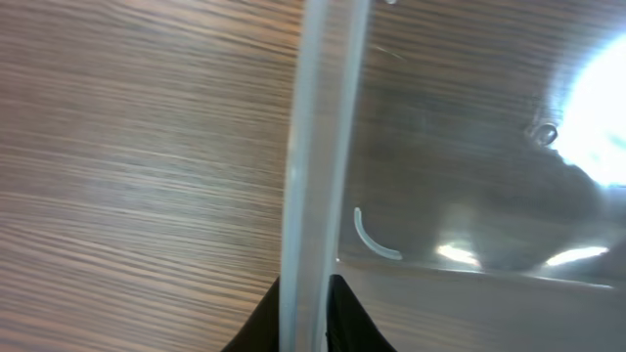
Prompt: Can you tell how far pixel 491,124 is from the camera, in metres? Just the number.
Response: 0.138

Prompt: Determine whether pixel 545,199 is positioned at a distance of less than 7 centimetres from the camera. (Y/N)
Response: N.

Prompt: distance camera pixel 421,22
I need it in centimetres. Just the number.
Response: 12.3

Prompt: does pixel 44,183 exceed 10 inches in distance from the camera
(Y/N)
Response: N.

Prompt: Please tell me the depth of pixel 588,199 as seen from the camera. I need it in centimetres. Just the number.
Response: 15.1

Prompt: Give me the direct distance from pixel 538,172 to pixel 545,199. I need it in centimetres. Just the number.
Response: 1.6

